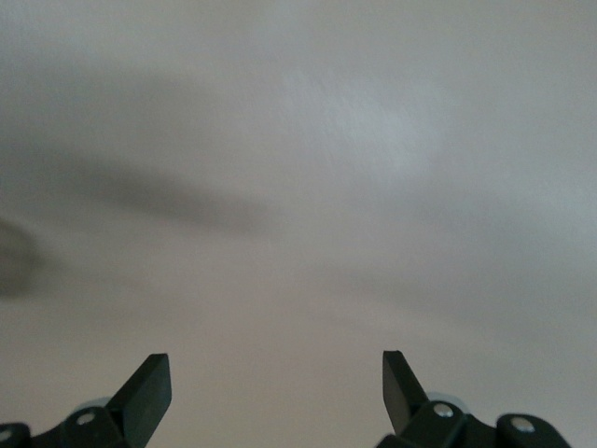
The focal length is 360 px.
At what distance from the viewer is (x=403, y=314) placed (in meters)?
0.421

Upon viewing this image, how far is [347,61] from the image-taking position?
322 mm

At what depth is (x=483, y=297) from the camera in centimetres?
43.2

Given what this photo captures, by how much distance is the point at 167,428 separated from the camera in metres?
0.419

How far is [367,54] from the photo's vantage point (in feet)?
1.059

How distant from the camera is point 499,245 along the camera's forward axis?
412 mm

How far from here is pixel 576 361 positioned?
0.494 meters

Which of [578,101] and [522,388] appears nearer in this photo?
[578,101]

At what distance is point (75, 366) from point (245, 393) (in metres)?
0.185

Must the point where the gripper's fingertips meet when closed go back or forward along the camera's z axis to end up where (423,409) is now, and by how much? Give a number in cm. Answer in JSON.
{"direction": "back", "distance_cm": 5.7}

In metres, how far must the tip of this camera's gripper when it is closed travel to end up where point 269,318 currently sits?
0.235

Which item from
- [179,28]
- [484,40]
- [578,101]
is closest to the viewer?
[179,28]

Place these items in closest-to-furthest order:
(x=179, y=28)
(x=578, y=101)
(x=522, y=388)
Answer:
1. (x=179, y=28)
2. (x=578, y=101)
3. (x=522, y=388)

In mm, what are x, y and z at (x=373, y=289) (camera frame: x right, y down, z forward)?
(82, 72, 404)

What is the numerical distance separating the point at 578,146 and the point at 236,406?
1.586 ft

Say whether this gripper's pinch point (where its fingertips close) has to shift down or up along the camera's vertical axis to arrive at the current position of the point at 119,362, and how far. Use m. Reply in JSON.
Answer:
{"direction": "down", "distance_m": 0.086}

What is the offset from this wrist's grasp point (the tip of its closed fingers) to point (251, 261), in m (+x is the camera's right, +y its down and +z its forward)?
(-0.039, -0.023, 0.205)

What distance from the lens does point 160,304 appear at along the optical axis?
36.8cm

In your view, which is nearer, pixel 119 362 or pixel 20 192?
pixel 20 192

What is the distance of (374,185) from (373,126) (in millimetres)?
58

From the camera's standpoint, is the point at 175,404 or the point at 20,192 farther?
the point at 175,404

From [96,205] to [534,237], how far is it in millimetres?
467

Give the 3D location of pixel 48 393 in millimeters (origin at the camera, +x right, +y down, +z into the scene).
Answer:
(-267, 178, 379)

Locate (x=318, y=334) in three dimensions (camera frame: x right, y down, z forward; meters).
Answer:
(0.020, 0.124, 0.411)

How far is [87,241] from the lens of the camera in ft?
1.100

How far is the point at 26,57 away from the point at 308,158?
242 mm

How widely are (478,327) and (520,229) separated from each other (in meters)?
0.131
